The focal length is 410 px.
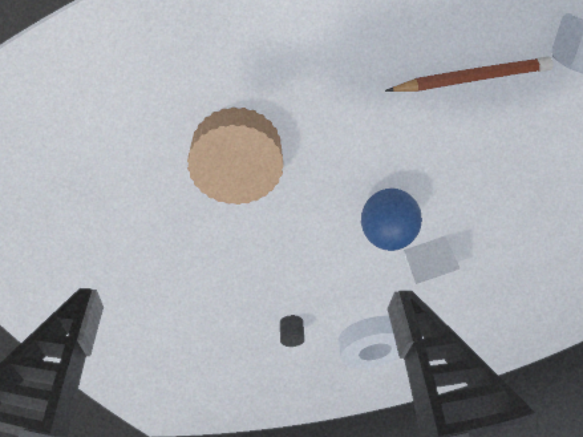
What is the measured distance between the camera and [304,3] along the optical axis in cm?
18.5

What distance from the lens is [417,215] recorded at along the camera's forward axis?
245 millimetres

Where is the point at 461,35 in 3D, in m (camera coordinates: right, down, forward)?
(0.098, -0.099, 0.201)

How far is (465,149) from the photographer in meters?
0.252

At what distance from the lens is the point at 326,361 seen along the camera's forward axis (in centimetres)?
41.7

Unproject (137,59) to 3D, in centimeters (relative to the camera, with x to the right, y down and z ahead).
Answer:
(-8.1, -8.4, 19.5)

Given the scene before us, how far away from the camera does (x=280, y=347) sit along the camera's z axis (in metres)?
0.390

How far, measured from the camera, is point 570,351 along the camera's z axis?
0.596m

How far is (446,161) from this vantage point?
257mm

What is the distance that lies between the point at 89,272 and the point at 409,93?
271 mm

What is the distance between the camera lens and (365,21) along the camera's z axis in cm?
19.4
